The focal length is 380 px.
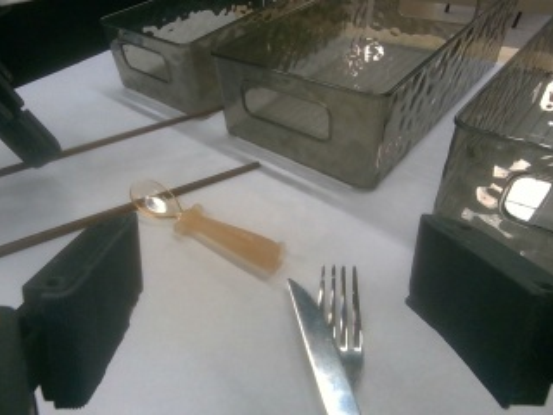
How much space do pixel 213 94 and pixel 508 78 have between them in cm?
24.1

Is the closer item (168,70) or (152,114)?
(168,70)

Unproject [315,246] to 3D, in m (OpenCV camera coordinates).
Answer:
(0.024, 0.025, 0.247)

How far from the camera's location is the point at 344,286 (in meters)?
0.219

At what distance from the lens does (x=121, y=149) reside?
34.6 centimetres

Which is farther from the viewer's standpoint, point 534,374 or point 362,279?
point 362,279

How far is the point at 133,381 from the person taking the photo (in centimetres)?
18.8

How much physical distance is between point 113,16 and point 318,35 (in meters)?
0.224

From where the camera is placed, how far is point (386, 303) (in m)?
0.215

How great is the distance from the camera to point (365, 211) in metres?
0.267

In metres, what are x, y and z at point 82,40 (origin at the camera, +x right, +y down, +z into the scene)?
(-0.567, -0.487, 1.041)

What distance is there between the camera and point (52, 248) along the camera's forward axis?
259 millimetres

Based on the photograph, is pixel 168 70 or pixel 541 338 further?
pixel 168 70

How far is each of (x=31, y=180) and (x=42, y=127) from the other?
6.5 cm

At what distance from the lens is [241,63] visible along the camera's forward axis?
0.917ft

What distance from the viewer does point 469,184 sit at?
0.214 meters

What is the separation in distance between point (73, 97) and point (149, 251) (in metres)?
0.292

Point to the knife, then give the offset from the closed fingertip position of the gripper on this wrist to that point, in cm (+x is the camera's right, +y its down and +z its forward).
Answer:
(320,351), offset (2.4, 6.4, 7.8)
